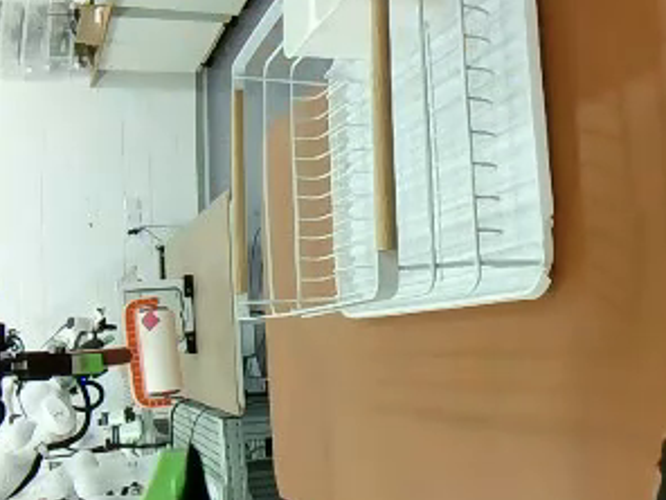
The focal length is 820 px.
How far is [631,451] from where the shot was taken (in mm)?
503

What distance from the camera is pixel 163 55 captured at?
407.8 cm

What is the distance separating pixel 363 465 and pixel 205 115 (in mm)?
3505

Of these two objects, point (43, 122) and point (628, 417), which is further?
point (43, 122)

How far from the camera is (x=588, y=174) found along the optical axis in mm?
554

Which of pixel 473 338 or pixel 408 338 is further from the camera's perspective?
pixel 408 338

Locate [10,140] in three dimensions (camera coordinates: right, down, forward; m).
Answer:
(-1.609, -0.534, 3.811)

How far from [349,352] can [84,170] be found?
3257mm

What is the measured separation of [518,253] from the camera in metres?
0.63

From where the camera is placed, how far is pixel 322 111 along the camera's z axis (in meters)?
1.12

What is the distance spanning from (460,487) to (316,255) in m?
0.47

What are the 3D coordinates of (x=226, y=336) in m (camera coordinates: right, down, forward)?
(-0.288, 0.229, 2.156)

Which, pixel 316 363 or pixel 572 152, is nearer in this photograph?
pixel 572 152

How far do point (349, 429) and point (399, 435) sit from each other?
0.15 metres

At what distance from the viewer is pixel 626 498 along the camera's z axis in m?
0.50

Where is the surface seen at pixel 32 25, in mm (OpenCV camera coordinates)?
(-1568, -1137, 3912)

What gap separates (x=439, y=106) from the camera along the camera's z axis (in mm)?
750

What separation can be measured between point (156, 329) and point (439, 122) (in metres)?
0.44

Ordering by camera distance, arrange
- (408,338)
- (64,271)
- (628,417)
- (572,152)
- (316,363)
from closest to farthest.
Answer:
(628,417), (572,152), (408,338), (316,363), (64,271)

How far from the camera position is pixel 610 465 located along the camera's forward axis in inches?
20.54

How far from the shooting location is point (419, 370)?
80.3cm

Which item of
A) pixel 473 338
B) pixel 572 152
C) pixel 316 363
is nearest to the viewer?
pixel 572 152

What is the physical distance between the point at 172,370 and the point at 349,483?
0.26 metres
